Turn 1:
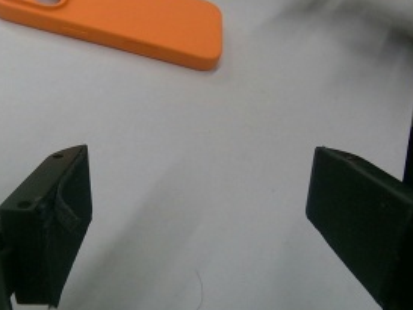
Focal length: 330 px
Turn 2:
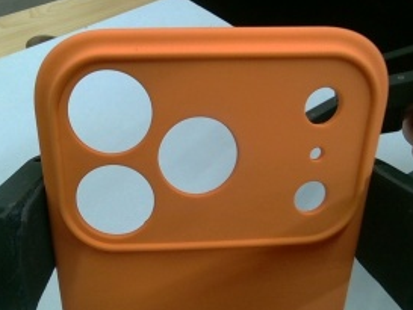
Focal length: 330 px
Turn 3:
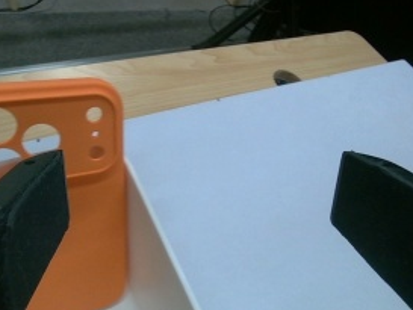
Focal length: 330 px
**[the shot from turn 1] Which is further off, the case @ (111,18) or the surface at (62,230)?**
the case @ (111,18)

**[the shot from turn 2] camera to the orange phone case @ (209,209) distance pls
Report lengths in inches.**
roughly 3.1 in

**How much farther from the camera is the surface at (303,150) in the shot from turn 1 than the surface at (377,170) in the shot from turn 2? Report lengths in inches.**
5.0 in

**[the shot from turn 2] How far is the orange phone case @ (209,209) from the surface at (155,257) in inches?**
roughly 0.7 in

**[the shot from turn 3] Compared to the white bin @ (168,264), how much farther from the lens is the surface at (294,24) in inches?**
roughly 54.1 in

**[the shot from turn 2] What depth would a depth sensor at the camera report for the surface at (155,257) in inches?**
roughly 3.1 in

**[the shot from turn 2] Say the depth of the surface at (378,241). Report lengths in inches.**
roughly 3.4 in

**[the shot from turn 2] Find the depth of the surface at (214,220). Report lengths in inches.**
roughly 3.1 in

